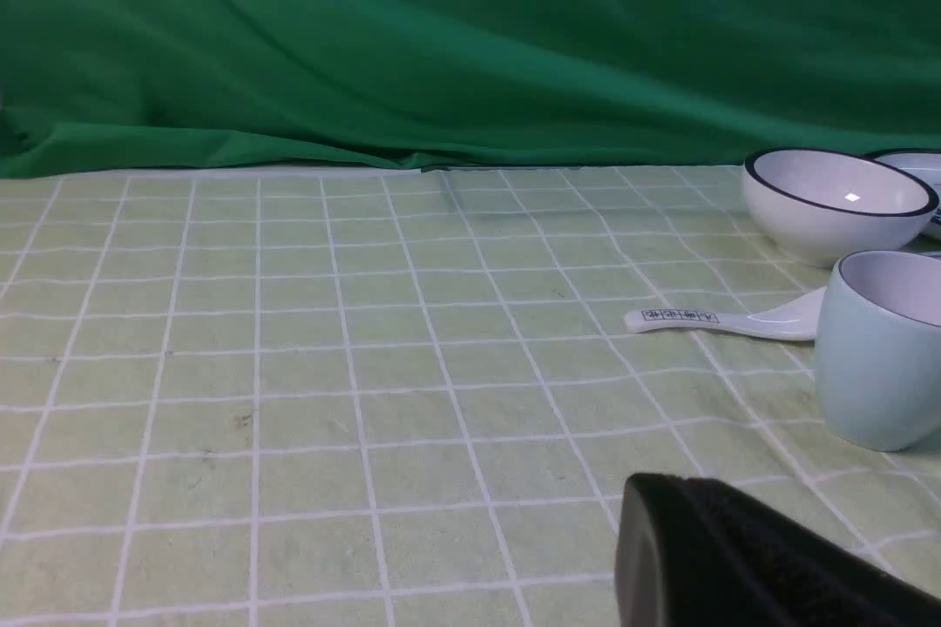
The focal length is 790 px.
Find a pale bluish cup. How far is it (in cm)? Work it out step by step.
Location: (880, 347)
Endpoints: (877, 251), (877, 450)
Size in pixels = 450 - 251 = 199 px
True size ≈ 9.2 cm
Distance = focal length * true size / size in pixels = 790 * 9.2 / 199 = 36.5 cm
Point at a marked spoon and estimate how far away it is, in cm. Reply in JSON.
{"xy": [723, 320], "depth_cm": 43.9}
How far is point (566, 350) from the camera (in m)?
0.42
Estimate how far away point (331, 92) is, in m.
0.61
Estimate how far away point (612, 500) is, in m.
0.33
